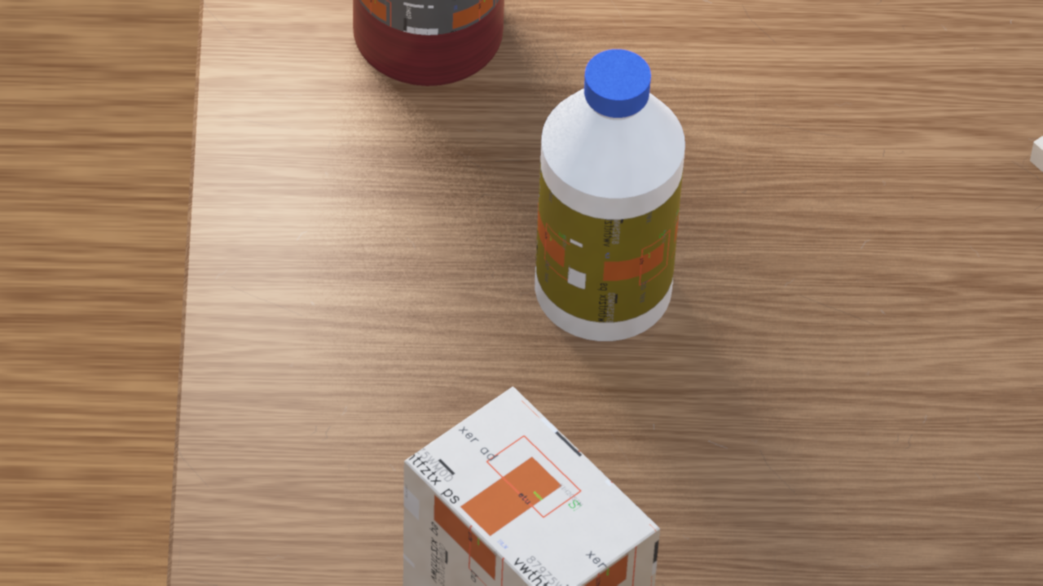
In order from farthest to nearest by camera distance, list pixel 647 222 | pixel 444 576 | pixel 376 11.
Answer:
pixel 376 11 → pixel 647 222 → pixel 444 576

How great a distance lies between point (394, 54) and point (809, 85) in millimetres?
209

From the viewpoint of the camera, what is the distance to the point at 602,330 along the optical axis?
2067 millimetres

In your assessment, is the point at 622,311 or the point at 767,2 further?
the point at 767,2

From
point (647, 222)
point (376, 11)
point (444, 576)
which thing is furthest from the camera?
point (376, 11)

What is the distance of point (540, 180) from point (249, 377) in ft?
0.558

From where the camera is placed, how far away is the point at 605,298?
2.046 meters

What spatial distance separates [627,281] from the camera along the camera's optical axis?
6.685ft

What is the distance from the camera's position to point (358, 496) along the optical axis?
2017 millimetres

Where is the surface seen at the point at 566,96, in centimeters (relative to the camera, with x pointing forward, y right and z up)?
(216.4, 2.3, 9.8)

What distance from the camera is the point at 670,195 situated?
200.5cm

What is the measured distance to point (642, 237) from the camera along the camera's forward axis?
201.4cm

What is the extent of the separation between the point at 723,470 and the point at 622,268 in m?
0.106

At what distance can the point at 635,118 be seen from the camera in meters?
1.973

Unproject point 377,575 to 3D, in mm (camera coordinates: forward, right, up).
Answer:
(1992, -66, -130)

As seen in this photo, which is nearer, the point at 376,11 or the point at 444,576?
the point at 444,576

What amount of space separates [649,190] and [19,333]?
98.8 centimetres

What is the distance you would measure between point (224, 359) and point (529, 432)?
27.2 centimetres

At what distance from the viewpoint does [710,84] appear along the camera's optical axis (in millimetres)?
2171

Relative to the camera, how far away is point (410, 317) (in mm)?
2080

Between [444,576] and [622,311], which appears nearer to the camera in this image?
[444,576]

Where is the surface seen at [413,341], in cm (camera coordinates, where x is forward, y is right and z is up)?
(207.1, -5.2, -2.3)

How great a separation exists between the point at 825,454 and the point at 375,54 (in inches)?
12.46
